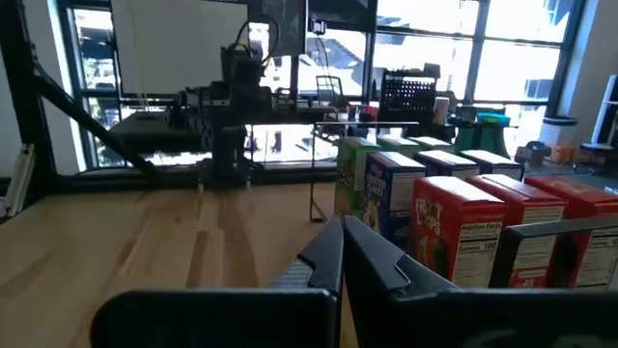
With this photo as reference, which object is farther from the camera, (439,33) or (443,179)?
(439,33)

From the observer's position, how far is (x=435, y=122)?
2.622m

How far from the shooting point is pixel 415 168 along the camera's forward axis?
1.080ft

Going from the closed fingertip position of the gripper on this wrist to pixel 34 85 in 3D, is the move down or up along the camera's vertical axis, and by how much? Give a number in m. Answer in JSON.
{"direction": "up", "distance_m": 0.187}

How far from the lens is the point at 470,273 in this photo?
25.2 centimetres

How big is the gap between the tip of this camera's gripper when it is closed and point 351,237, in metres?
0.023

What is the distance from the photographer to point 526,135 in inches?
189.42

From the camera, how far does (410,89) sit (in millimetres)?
2471

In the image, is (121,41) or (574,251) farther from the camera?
(121,41)

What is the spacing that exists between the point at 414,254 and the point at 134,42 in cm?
339.7

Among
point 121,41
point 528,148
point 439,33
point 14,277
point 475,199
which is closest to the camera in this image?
point 475,199

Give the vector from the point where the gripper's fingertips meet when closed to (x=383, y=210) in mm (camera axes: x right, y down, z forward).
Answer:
(64, 20, 233)

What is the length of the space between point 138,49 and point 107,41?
292 millimetres

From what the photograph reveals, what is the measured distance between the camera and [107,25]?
112.47 inches

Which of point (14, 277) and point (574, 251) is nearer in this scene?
point (574, 251)

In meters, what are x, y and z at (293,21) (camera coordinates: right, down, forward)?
(-0.088, -0.607, 1.236)

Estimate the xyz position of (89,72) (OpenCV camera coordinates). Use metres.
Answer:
(-2.142, -0.965, 2.934)

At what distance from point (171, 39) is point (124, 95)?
0.709 metres

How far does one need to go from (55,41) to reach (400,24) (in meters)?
3.618

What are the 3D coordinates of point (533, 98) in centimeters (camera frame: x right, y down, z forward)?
(327.9, -115.4, 465.9)

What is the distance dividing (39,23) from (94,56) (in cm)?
42.8

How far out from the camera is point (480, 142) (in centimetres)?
322.6

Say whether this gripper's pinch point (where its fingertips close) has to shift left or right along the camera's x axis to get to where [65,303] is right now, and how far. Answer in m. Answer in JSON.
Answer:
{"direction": "left", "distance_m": 0.291}

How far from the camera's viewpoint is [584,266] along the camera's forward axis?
0.268m

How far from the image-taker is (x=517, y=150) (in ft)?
15.578

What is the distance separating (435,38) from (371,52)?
0.955 m

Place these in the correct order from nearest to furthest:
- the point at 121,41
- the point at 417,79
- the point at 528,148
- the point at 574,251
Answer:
1. the point at 574,251
2. the point at 417,79
3. the point at 121,41
4. the point at 528,148
